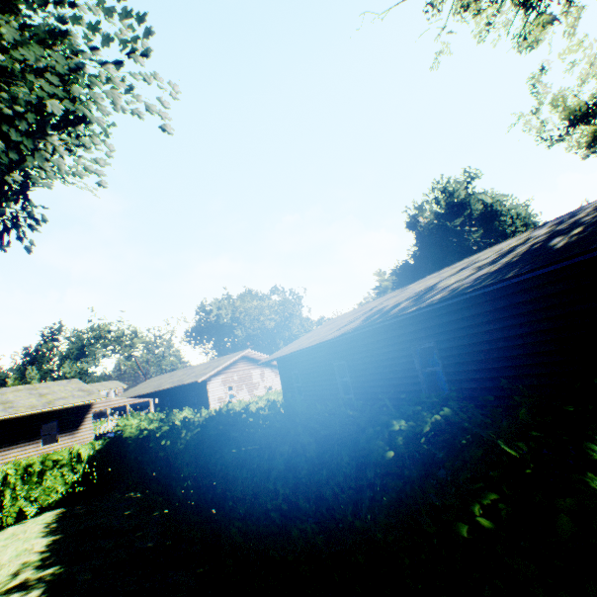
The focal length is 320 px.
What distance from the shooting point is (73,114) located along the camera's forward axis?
36.7 ft

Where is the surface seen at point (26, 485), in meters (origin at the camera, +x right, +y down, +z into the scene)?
(-10.93, 7.54, 12.58)

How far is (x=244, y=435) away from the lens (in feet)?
15.9

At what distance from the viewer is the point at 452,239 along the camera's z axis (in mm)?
54269

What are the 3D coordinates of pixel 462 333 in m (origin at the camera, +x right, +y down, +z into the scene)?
(4.50, 0.98, 8.74)

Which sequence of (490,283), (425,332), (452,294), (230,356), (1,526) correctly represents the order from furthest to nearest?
(230,356)
(1,526)
(425,332)
(452,294)
(490,283)

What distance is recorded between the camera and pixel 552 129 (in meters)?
26.9

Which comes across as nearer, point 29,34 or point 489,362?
point 489,362

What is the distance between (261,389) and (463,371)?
27212 mm

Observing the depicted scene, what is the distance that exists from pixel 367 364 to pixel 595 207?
8.38m

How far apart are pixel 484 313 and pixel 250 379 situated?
27705 mm

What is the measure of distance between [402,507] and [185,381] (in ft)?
101

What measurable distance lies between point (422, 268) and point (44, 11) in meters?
56.0

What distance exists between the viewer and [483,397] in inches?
123

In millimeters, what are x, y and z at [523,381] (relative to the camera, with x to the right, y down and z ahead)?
(5247, 1938, 7431)

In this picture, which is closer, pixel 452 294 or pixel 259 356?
pixel 452 294

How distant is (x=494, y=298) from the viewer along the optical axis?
25.8 feet

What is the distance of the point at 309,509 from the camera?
3295mm

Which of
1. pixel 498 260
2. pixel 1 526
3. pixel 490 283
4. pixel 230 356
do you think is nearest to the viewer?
pixel 490 283

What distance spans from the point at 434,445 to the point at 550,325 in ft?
21.1

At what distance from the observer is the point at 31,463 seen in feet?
42.4

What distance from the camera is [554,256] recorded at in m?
5.85

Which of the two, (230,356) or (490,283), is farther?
(230,356)
